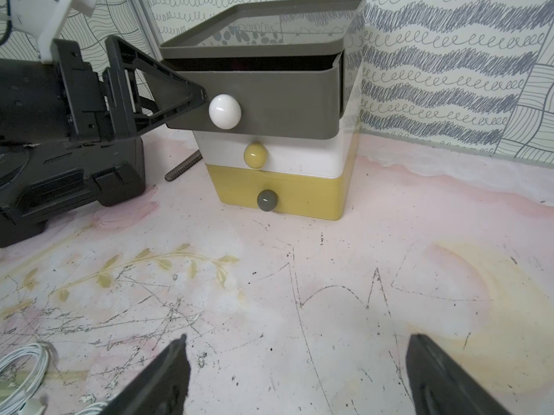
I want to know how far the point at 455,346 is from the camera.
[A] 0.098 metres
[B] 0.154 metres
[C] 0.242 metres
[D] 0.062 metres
C
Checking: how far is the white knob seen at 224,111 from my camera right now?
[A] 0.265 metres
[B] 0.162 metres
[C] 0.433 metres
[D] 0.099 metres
A
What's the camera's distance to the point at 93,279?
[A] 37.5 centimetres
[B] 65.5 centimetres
A
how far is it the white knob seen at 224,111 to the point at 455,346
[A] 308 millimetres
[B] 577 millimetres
A
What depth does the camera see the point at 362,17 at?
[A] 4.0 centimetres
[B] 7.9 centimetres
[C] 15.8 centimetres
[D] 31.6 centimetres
D
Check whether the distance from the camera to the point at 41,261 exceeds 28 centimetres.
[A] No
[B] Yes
B
